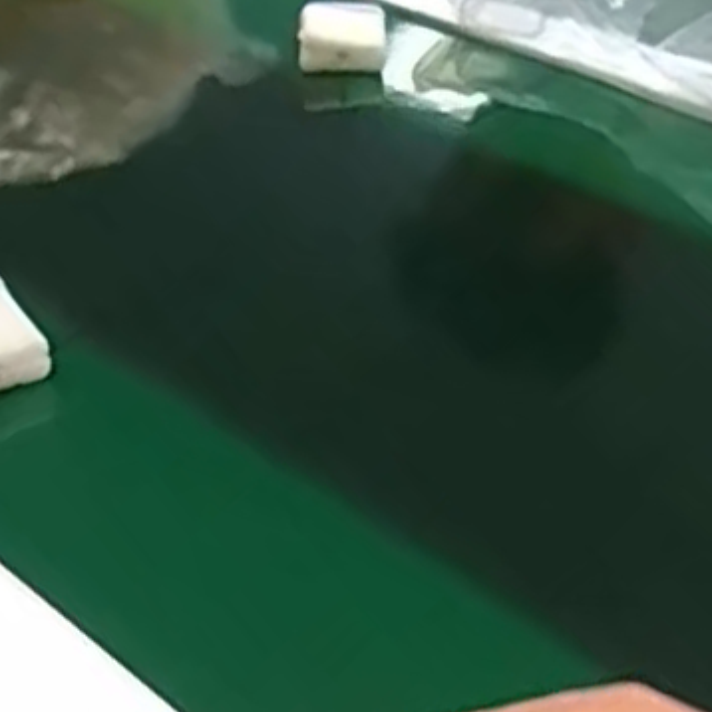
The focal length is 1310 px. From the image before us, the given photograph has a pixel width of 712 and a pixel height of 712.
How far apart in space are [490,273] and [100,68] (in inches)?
15.24

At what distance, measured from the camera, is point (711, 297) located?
1085mm

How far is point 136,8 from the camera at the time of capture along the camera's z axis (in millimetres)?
1139

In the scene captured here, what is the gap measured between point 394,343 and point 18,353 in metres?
0.70

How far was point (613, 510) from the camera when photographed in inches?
44.92

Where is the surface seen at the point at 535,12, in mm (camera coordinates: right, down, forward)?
(91, -175, 678)

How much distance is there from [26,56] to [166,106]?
0.16 metres

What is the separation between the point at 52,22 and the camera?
1.10 meters

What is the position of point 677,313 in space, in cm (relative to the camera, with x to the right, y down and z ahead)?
(25.9, -3.5, 109.5)

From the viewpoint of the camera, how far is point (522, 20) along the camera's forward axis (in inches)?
26.83

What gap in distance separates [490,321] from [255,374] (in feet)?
0.67

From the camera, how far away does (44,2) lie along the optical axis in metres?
1.08

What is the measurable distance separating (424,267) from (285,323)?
129mm

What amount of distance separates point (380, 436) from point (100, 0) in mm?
450

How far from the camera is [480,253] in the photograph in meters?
1.10

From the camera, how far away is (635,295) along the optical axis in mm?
1097

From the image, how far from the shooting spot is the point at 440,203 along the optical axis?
108.5cm

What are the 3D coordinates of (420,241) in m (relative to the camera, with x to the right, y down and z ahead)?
(0.053, -0.095, 1.098)
